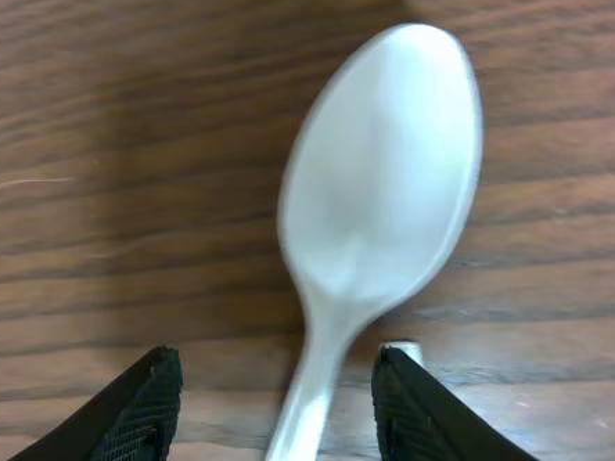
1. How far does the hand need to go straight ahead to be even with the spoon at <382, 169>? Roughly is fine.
1 inch.
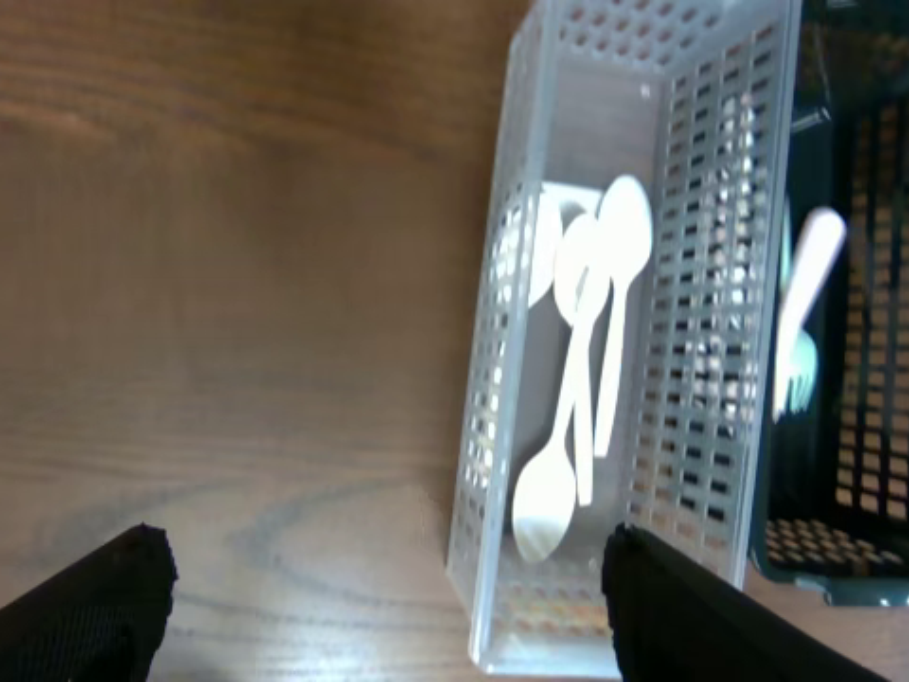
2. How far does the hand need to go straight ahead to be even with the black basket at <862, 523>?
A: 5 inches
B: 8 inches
B
